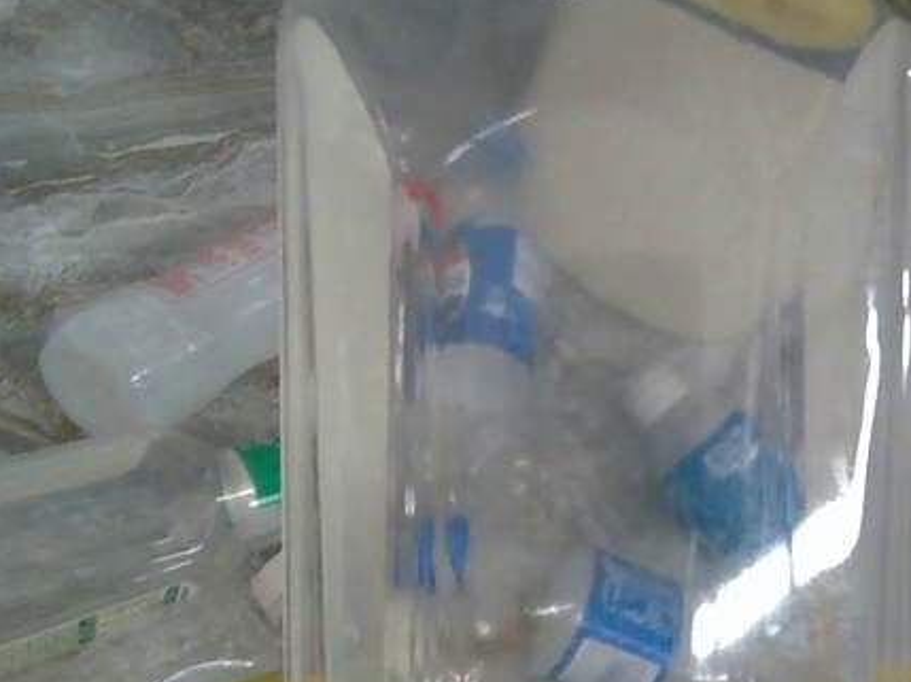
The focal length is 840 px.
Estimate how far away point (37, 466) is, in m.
0.289
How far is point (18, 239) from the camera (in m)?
0.356
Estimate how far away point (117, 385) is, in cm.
28.6
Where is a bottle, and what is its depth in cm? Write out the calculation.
Pixel: (143, 355)
Endpoints: (150, 281), (209, 401)
Apparent size = sqrt((209 - 150)^2 + (401 - 281)^2) = 134 px
Actual size: about 4.9 cm
Depth = focal length * actual size / apparent size = 840 * 4.9 / 134 = 30.7 cm
